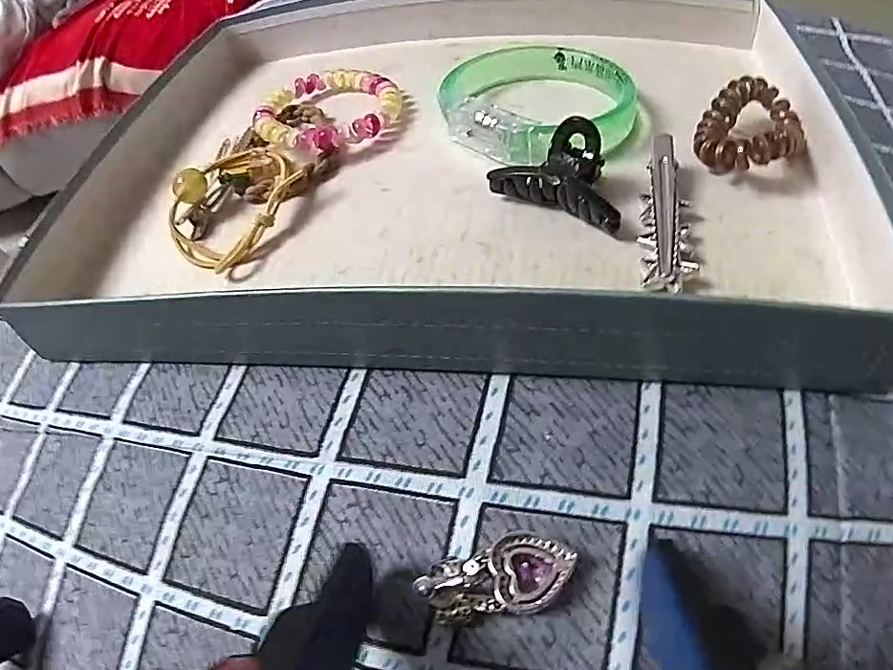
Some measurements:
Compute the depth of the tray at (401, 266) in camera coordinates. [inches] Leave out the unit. 6.8
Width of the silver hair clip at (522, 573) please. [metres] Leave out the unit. 0.015
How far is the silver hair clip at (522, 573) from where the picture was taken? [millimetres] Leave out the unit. 124
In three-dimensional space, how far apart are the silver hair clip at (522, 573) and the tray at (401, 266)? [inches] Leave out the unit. 3.9
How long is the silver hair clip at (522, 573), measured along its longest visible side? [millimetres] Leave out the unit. 34
